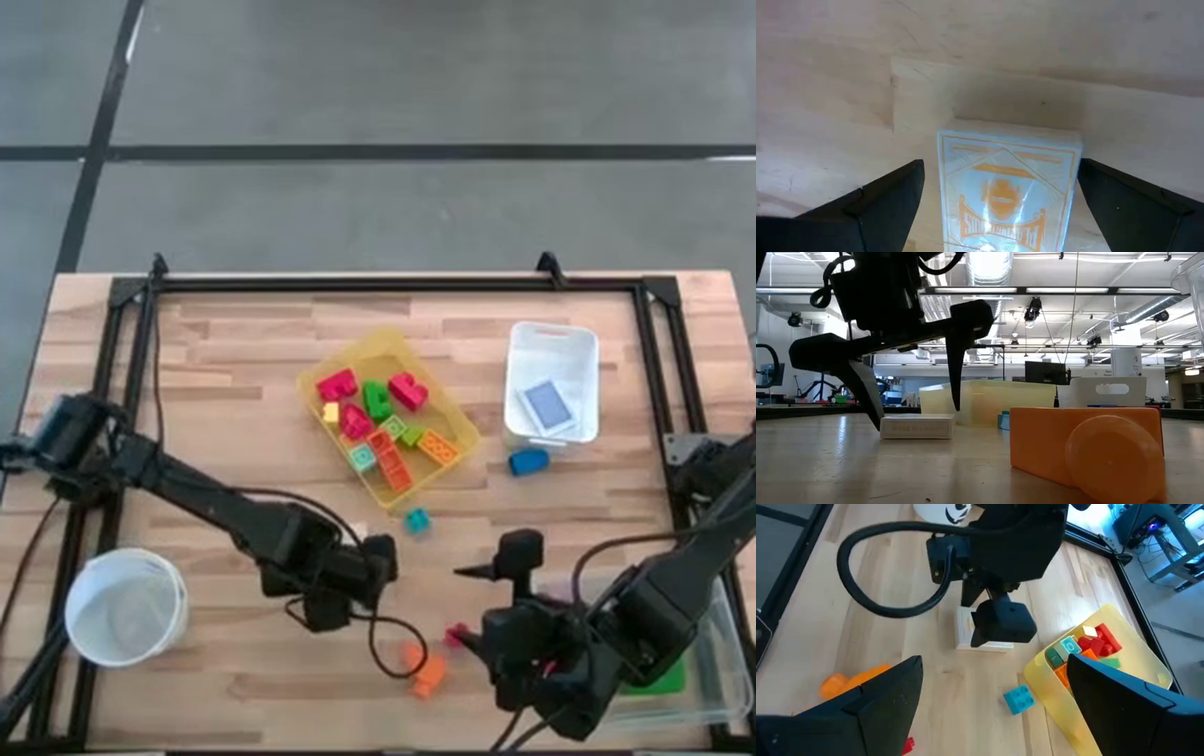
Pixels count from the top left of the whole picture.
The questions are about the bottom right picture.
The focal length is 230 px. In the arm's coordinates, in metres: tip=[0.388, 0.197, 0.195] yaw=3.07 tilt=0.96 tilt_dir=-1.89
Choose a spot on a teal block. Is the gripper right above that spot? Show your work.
Teal block: at (1019, 700)
Where the gripper would land: (928, 730)
Offset right in the image ~ 0.120 m
Offset up in the image ~ 0.045 m
Image right, in the arm's axes = (cos(yaw), sin(yaw)) = (cos(3.07), sin(3.07)) = (-0.997, 0.072)
Image up, in the arm's axes = (-sin(yaw), cos(yaw)) = (-0.072, -0.997)
Move = offset right * image right + offset up * image up = 0.120 * (-0.997, 0.072) + 0.045 * (-0.072, -0.997) = (-0.123, -0.036) m
New position = tip + move = (0.388, 0.197) + (-0.123, -0.036) = (0.265, 0.161) m
Distance to move = sqrt((-0.123)**2 + (-0.036)**2) = 0.128 m
Lined up (within 0.02 m)? 0.128 >= 0.02, so no
